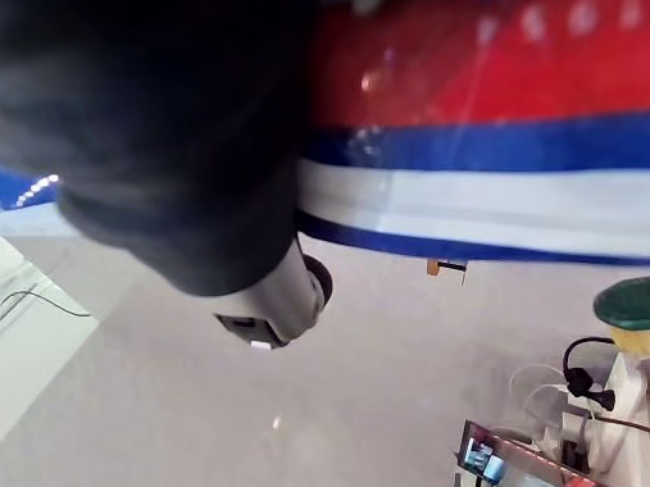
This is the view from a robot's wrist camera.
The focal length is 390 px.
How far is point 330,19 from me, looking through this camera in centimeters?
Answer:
6.0 cm
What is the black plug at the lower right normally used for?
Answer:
Connecting a device to electrical power
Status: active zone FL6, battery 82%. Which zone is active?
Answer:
Zone FL6
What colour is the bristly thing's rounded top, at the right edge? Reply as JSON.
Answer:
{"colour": "dark green"}
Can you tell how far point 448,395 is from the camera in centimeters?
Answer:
103.2 cm
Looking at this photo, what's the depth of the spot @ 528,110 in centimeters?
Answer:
5.5 cm
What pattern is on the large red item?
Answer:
It has blue and white stripes along its lower edge.
